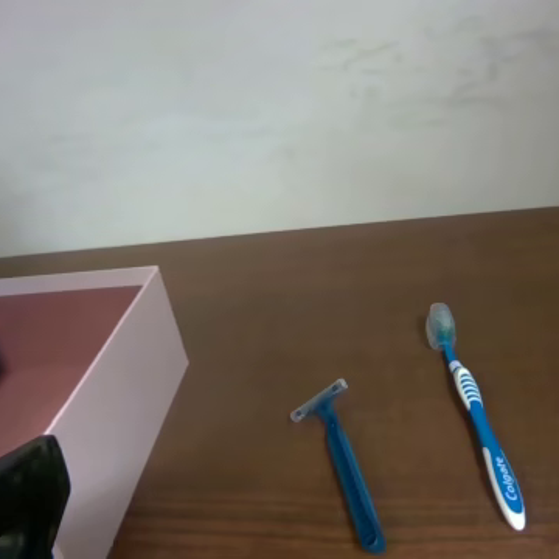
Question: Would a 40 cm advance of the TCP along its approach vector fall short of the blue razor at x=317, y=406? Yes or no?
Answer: no

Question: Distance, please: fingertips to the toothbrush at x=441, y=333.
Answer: approx. 30.7 cm

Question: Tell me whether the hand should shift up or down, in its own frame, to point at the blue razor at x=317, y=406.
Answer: down

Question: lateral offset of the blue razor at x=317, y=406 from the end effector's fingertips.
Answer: 0.5 cm right

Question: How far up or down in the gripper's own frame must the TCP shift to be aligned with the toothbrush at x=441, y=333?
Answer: 12.7 cm down

